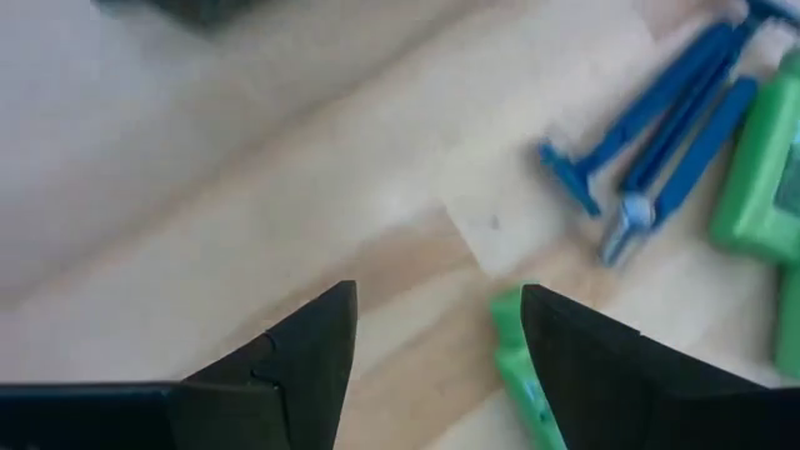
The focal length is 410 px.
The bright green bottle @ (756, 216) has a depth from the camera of 17 cm.
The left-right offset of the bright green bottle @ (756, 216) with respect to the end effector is 14 cm right.
